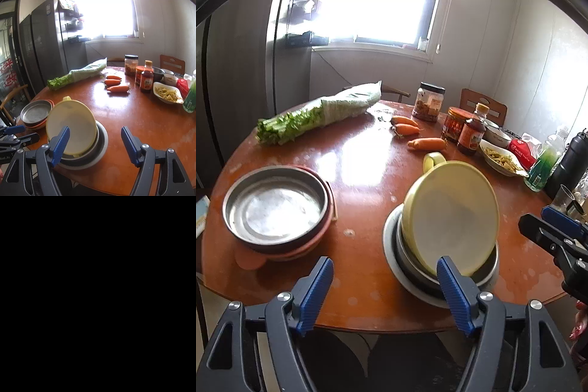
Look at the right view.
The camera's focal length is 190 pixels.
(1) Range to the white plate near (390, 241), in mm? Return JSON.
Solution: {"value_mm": 183}
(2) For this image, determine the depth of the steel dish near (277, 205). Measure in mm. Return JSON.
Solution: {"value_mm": 207}
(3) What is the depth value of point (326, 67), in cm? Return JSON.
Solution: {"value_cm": 109.1}
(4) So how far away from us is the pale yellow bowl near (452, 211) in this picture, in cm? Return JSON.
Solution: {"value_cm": 17.2}
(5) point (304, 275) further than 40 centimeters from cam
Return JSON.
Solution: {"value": false}
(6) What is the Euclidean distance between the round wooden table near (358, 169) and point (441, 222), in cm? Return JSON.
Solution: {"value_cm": 21.4}
